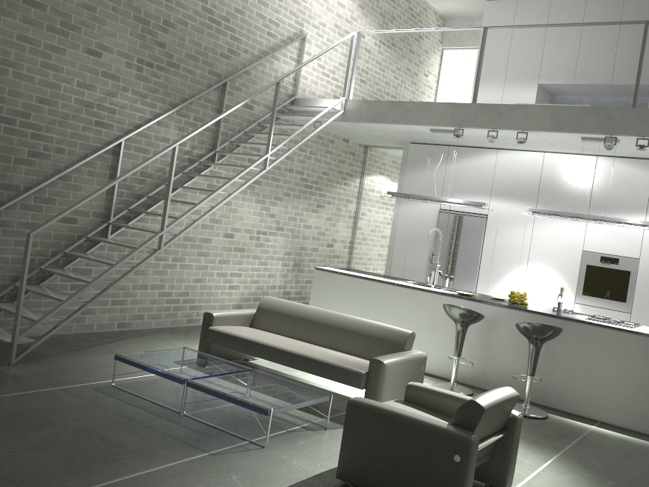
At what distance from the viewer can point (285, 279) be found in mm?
10110

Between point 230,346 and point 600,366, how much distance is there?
12.2ft

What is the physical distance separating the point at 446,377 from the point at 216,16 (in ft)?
17.0

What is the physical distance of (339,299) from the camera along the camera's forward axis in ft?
27.9

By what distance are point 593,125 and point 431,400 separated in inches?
164

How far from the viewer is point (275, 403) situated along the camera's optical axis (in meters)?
4.77

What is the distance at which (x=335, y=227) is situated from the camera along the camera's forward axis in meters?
11.0

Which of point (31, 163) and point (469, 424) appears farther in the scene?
point (31, 163)

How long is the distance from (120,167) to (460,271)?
495 centimetres

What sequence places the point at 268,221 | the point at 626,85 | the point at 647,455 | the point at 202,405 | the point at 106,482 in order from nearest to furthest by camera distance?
1. the point at 106,482
2. the point at 202,405
3. the point at 647,455
4. the point at 268,221
5. the point at 626,85

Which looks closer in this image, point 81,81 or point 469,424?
point 469,424

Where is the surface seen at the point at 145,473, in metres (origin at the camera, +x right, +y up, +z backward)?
(-1.04, -1.33, -3.91)

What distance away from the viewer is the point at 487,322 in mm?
7386

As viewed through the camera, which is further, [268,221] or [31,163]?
[268,221]

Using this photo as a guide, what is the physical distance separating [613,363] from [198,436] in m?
4.27

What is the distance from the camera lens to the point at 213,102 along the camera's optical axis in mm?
8355

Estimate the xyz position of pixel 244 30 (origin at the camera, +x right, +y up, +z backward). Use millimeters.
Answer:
(-1038, 2781, -8620)

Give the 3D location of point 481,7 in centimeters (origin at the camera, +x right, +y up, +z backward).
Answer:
(296, 443, -1229)

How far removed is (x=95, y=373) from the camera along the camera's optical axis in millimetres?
5806

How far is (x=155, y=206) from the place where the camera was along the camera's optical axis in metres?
7.77

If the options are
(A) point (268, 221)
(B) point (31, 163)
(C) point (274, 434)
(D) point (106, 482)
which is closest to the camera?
(D) point (106, 482)

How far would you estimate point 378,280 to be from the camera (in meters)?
8.20

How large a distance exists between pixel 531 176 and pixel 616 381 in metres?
3.40
